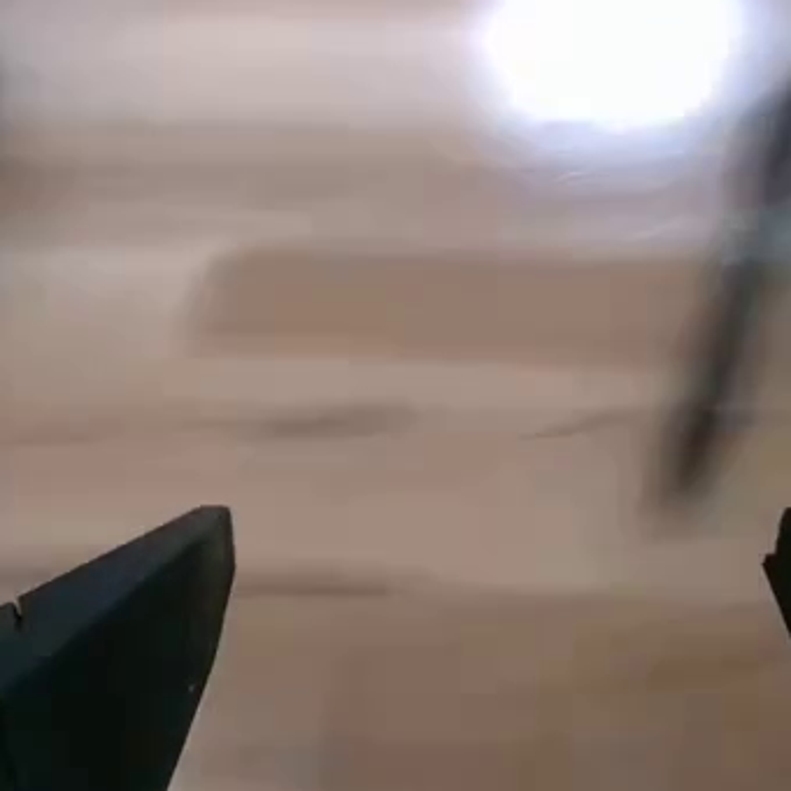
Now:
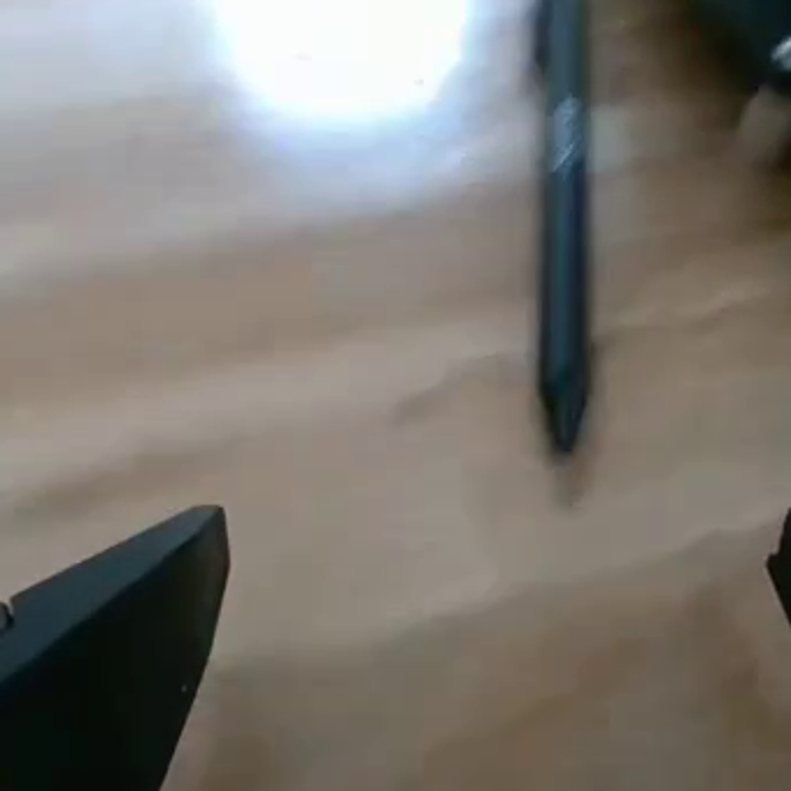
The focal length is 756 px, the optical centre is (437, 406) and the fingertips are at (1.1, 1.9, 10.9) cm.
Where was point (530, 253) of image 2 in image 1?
[707, 326]
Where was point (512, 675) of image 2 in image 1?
[588, 651]
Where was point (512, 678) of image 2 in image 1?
[587, 653]
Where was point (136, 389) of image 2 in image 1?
[364, 360]
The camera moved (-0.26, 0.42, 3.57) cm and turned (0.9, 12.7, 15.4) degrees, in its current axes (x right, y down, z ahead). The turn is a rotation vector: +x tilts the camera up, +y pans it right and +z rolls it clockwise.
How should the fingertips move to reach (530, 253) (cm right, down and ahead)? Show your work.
Same point in image 1: (707, 326)
Lens distortion: small
With the camera's turn undone = (707, 326) rotated by (-0.9, -12.7, -15.4) degrees = (503, 298)
Parallax in y = 298 - 253 = 45 px
Pixels from centre = 298 - 406 = -108 px
Depth = (focal length × move down - pixels from centre × move ahead) / parallax = (756 × 0.42 - (-108) × 3.57) / 45 = (317.52 - (-385.56)) / 45 = 703.08 / 45 = 15.6 cm
Right of the camera = (x - centre x) × depth / focal length = (530 - 437) × 15.6 / 756 = 1.9 cm
Down from the camera = (y - centre y) × depth / focal length = (253 - 406) × 15.6 / 756 = -3.2 cm
From the fingertips = (right, down, depth) - fingertips = (1.9, -3.2, 15.6) - (1.1, 1.9, 10.9) = (0.8, -5.1, 4.7) cm
Would closing now pinch that exact spot? no
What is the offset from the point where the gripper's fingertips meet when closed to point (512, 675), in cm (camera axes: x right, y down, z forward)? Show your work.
Same point in image 1: (588, 651)
Lens distortion: small
With the camera's turn undone = (588, 651) rotated by (-0.9, -12.7, -15.4) degrees = (480, 631)
Parallax in y = 631 - 675 = -44 px
Pixels from centre = 631 - 406 = 225 px
Depth = (focal length × move down - pixels from centre × move ahead) / parallax = (756 × 0.42 - 225 × 3.57) / (-44) = (317.52 - 803.25) / (-44) = -485.73 / (-44) = 11.0 cm
Right of the camera = (x - centre x) × depth / focal length = (512 - 437) × 11.0 / 756 = 1.1 cm
Down from the camera = (y - centre y) × depth / focal length = (675 - 406) × 11.0 / 756 = 3.9 cm
From the fingertips = (right, down, depth) - fingertips = (1.1, 3.9, 11.0) - (1.1, 1.9, 10.9) = (0.0, 2.0, 0.1) cm
Would closing now pinch that exact spot? no
